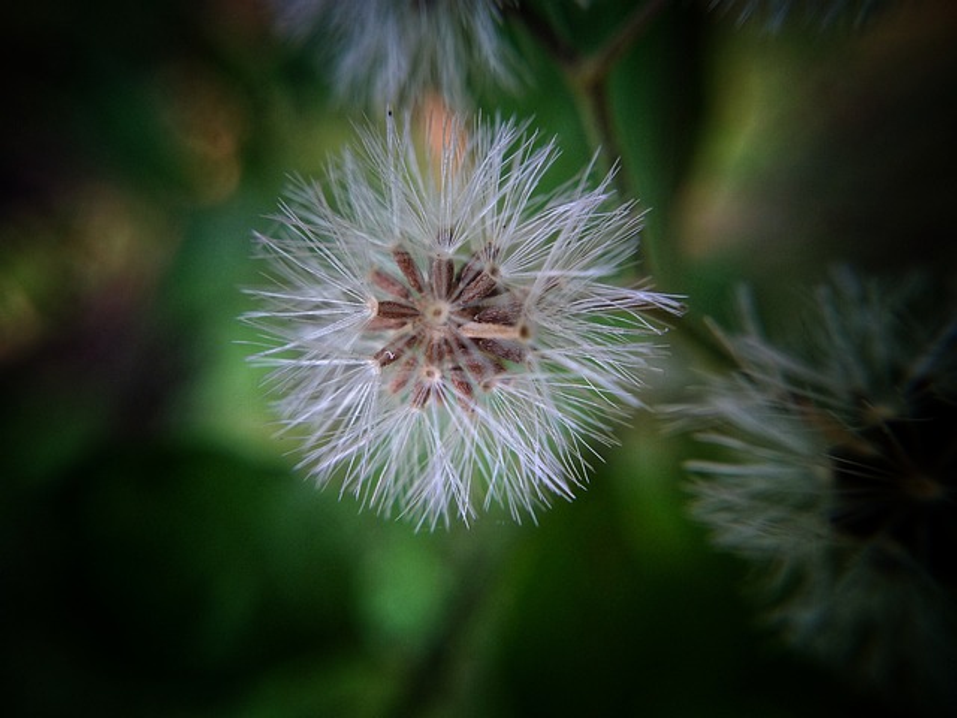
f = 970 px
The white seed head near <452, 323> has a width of 1.4cm.
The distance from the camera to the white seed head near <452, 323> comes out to 3.2cm.
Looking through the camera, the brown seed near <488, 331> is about 3.1cm away.
